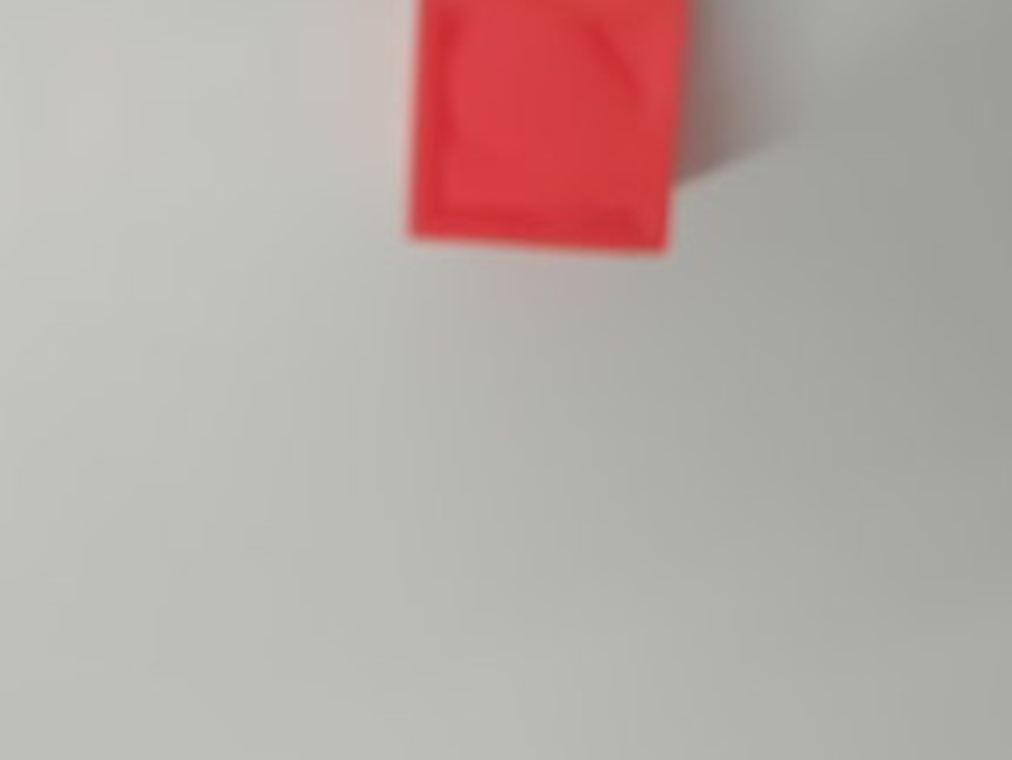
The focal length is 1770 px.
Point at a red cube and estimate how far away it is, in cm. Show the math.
Location: (548, 61)
Opposite edges: (420, 95), (682, 112)
Span in the image = √((682 − 420)² + (112 − 95)²) = 263 px
Actual span ≈ 5.3 cm
Distance from the camera = focal length × actual span ÷ span in the image = 1770 × 5.3 ÷ 263 = 35.7 cm
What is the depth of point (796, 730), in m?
0.450
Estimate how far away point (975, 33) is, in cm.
39.9
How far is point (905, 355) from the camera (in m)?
0.421
